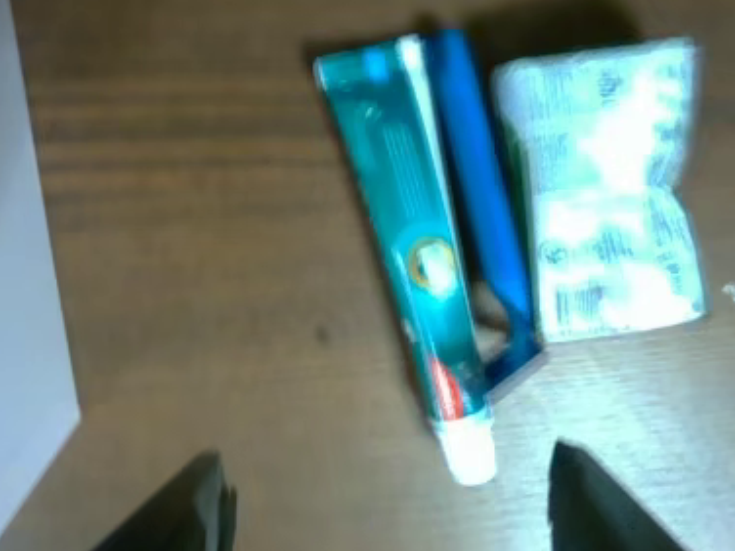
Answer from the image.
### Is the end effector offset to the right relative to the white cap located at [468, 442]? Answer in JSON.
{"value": false}

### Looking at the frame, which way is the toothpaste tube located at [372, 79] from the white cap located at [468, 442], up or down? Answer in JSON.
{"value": "up"}

